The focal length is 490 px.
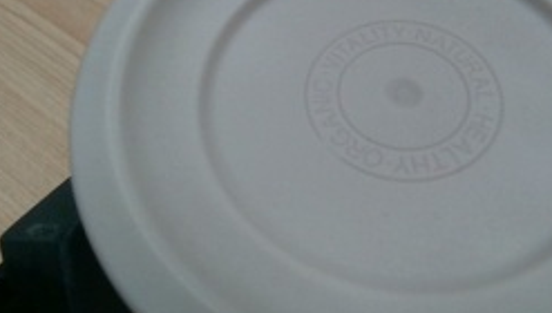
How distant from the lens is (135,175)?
0.230 feet

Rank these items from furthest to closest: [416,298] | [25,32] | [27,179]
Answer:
[25,32]
[27,179]
[416,298]

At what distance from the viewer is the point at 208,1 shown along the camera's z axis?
0.281ft

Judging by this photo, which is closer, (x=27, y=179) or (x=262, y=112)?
(x=262, y=112)

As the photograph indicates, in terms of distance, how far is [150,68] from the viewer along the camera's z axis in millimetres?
79

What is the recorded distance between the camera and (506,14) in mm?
82

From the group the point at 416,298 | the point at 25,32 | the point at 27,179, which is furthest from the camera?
the point at 25,32

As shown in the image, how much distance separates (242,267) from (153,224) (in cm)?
1.3

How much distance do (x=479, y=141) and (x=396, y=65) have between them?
0.019 meters

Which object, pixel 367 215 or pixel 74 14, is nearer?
pixel 367 215

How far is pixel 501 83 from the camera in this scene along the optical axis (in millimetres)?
77

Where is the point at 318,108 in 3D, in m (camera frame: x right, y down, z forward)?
(0.007, -0.008, 0.079)

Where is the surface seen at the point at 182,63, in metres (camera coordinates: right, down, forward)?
(-0.015, -0.015, 0.081)

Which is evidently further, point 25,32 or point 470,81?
point 25,32

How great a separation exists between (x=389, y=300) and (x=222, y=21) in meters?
0.054

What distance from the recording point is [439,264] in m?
0.064

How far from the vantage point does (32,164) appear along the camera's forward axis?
167 millimetres

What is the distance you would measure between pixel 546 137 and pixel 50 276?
0.248 ft

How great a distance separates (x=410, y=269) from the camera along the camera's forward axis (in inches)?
2.54

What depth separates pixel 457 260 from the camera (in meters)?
0.065

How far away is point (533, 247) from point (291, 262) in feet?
0.109

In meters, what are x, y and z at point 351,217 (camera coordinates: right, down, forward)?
(0.011, 0.009, 0.070)
